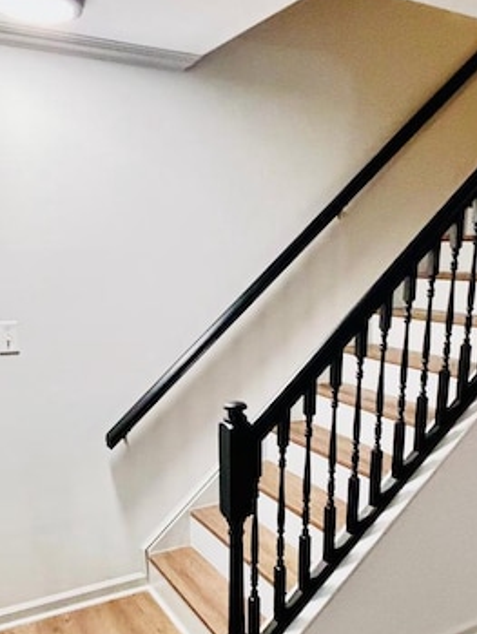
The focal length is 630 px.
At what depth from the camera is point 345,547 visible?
1.92 m

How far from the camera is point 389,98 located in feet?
9.94

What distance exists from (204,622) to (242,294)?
1348 mm

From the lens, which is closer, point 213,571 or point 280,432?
point 280,432

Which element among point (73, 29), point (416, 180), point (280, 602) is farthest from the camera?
point (416, 180)

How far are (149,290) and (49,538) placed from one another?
108cm

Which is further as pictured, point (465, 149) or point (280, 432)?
point (465, 149)

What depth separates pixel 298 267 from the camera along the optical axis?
2.89 meters

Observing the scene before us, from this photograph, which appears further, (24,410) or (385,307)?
(24,410)

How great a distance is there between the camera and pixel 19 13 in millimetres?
2036

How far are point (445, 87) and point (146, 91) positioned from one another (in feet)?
4.72

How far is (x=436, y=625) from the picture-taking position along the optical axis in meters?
2.13

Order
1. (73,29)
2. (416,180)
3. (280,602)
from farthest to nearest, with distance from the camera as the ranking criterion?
1. (416,180)
2. (73,29)
3. (280,602)

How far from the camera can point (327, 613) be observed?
6.07 feet

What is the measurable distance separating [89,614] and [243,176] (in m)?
1.91

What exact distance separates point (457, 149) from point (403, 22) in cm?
61

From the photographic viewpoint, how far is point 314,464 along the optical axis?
242 centimetres

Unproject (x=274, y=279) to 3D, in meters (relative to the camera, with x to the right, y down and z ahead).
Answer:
(0.17, -0.13, 2.80)

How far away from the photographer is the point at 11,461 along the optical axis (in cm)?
239

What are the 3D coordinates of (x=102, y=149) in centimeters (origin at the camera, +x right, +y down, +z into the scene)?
(-49, -57, 249)

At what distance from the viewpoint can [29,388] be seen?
7.90 ft

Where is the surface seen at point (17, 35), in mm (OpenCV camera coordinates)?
(-709, -873, 2319)

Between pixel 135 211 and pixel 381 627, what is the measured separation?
1.79m
